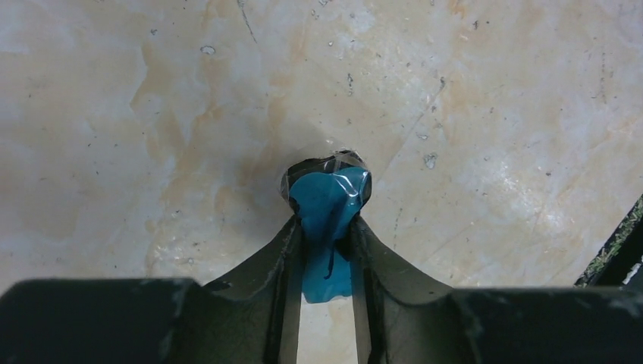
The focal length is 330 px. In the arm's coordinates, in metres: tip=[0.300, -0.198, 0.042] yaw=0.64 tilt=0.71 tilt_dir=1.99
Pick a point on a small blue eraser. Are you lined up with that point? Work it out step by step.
Small blue eraser: at (327, 199)
Spot straight below the gripper: (327, 224)
Offset right in the image ~ -0.003 m
Offset up in the image ~ 0.016 m
Image right, in the arm's axes = (cos(yaw), sin(yaw)) = (cos(0.64), sin(0.64)) = (0.802, 0.597)
Image up, in the arm's axes = (-sin(yaw), cos(yaw)) = (-0.597, 0.802)
Move = offset right * image right + offset up * image up = -0.003 * (0.802, 0.597) + 0.016 * (-0.597, 0.802) = (-0.012, 0.011) m
Goal = tip + move = (0.300, -0.198) + (-0.012, 0.011) = (0.288, -0.187) m
Distance to move = sqrt((-0.012)**2 + 0.011**2) = 0.016 m
Lined up (within 0.02 m)? 0.016 < 0.02, so yes
